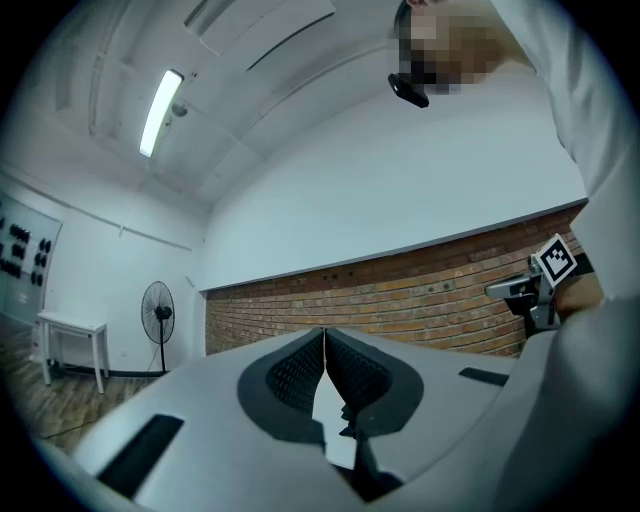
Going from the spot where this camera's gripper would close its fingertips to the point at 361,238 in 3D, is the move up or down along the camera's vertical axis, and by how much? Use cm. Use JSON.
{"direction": "up", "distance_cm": 14.4}

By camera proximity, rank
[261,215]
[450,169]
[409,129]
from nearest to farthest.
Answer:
[450,169] < [409,129] < [261,215]

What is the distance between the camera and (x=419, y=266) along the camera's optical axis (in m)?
0.745

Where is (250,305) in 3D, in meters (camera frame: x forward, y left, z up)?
(1.396, 0.713, -0.511)

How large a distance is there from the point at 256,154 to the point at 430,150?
196.6 cm

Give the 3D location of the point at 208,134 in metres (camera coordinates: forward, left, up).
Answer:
(1.342, 1.433, 1.529)

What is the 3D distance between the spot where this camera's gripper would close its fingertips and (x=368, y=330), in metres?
0.826

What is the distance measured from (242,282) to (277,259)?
51.3 centimetres

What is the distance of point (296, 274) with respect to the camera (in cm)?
118.4

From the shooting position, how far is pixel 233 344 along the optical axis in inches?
55.27

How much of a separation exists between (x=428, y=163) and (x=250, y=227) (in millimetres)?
1616

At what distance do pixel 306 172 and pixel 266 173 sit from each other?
2.430 feet

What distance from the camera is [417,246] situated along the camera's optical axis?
686 millimetres

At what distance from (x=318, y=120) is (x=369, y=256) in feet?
5.686

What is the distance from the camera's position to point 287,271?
1.047 meters

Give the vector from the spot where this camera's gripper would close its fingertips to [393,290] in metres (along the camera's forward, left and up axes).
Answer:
(0.679, -0.395, -0.147)

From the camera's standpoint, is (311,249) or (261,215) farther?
(261,215)

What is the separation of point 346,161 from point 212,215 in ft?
8.716

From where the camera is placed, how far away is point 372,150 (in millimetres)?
950

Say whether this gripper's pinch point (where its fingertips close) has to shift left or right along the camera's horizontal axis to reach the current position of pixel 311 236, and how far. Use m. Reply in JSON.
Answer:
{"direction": "left", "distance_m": 0.076}

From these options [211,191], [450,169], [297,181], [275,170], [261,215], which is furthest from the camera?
[211,191]

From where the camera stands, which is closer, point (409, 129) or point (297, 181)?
point (409, 129)

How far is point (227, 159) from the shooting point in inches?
68.38

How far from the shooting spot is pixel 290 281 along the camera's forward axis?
120.0 centimetres

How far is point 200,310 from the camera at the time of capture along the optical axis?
195.2 cm

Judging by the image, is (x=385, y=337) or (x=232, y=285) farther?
(x=232, y=285)

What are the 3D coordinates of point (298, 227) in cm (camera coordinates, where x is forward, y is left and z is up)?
(110.9, 17.2, 20.4)
